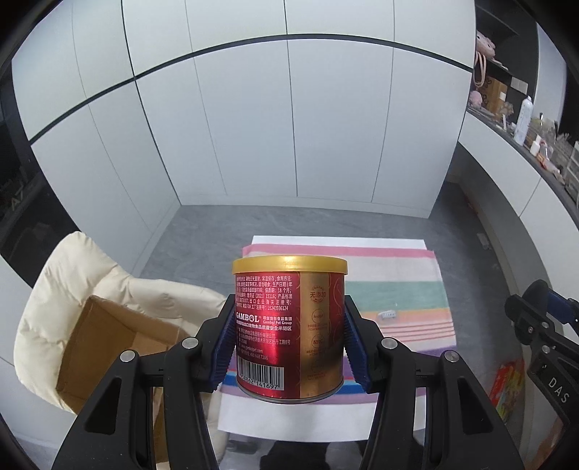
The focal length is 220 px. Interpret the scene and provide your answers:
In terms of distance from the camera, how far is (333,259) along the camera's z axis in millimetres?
92

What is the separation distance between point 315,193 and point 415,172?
62.9 centimetres

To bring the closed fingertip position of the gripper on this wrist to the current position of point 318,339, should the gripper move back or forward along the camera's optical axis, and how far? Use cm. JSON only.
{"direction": "back", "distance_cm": 4.7}

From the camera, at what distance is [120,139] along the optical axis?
2.800ft

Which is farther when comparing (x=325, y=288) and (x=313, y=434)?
(x=313, y=434)

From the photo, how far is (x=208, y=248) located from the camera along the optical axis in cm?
126.6

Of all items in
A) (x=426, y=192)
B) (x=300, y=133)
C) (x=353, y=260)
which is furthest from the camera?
(x=426, y=192)

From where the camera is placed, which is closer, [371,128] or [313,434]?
[313,434]

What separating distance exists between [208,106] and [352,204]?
40.55 inches

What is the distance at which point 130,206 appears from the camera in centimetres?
104.5

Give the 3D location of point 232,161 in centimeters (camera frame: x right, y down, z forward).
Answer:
(-33.2, -49.5, 122.7)

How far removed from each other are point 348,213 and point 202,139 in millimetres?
1005

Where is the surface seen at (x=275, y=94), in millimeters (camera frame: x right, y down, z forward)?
(-58, -720, 889)

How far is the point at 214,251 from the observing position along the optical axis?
4.081ft

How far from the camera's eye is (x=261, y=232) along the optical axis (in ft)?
4.314

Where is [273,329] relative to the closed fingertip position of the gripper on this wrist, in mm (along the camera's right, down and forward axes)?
(-6, -1, -47)

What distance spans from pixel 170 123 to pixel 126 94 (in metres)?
0.362

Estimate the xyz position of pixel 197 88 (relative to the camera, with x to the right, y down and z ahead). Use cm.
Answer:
(-46.9, -81.5, 87.2)

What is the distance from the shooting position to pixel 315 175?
1.227 m

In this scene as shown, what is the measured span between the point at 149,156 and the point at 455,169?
240.4 centimetres

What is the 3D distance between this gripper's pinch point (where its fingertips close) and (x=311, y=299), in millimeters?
48

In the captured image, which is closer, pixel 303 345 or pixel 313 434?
pixel 303 345

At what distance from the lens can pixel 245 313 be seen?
90 millimetres

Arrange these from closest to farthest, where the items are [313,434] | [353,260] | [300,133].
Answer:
[313,434]
[353,260]
[300,133]

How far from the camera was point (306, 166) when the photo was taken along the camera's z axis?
1.192m

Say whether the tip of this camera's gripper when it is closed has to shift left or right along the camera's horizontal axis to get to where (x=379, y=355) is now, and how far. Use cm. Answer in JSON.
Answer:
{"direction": "right", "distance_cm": 3.5}

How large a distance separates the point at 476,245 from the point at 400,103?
1073mm
